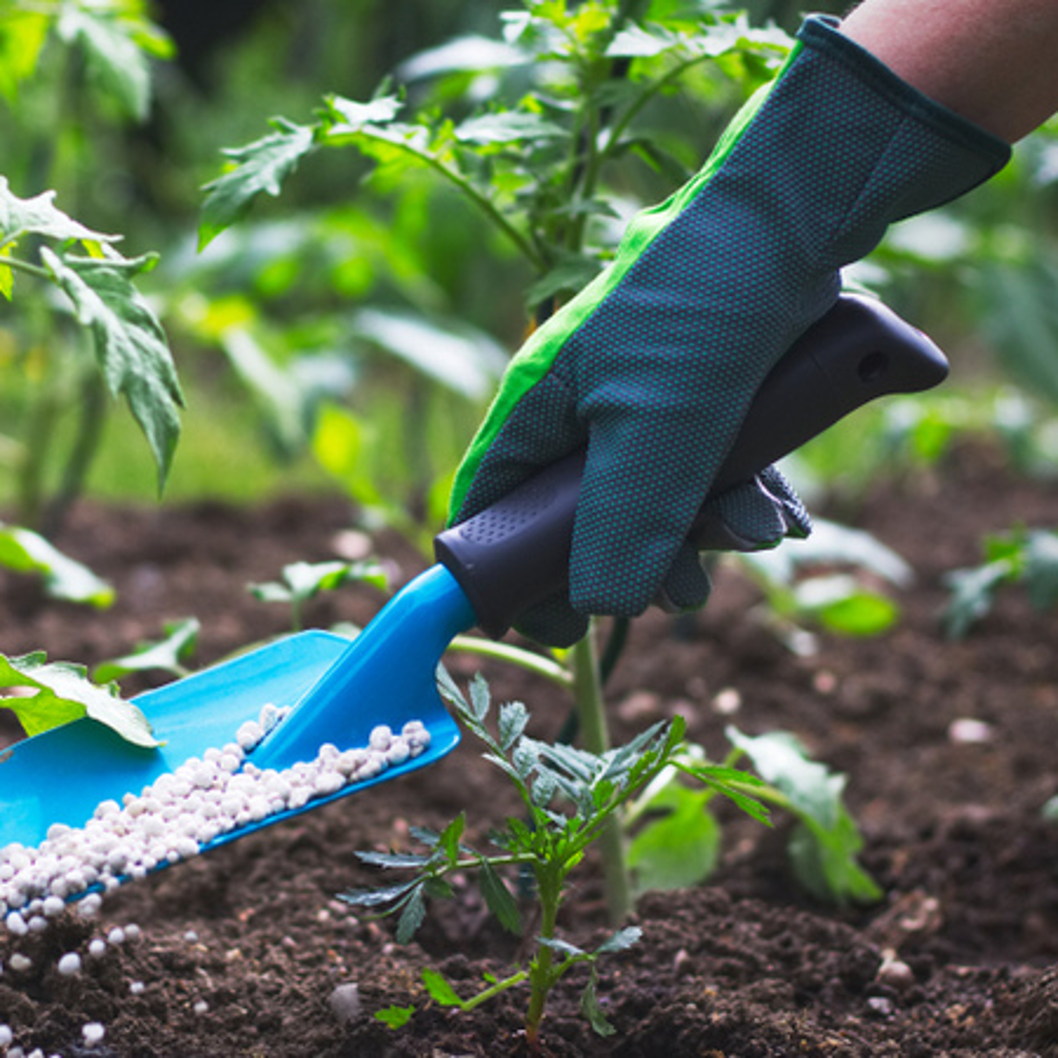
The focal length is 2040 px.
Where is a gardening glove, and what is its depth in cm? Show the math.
Location: (713, 327)
Edges: (516, 624), (887, 69)
Size in pixels = √((887 − 516)² + (624 − 69)²) = 668 px
True size ≈ 17.2 cm
Distance = focal length × true size ÷ size in pixels = 2040 × 17.2 ÷ 668 = 52.5 cm
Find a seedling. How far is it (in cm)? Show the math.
Location: (539, 845)
Edges: (384, 1019), (675, 718)
Size in pixels = √((675 − 384)² + (1019 − 718)²) = 419 px
True size ≈ 10.5 cm
Distance = focal length × true size ÷ size in pixels = 2040 × 10.5 ÷ 419 = 51.1 cm
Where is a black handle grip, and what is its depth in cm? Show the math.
Location: (769, 431)
Edges: (459, 581), (915, 332)
Size in pixels = √((915 − 459)² + (581 − 332)²) = 520 px
True size ≈ 13.8 cm
Distance = focal length × true size ÷ size in pixels = 2040 × 13.8 ÷ 520 = 54.1 cm
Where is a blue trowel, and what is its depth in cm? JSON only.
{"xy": [379, 654], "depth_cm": 55.7}
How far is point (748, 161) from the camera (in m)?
0.525
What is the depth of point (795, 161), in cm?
52.2
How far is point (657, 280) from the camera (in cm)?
52.9
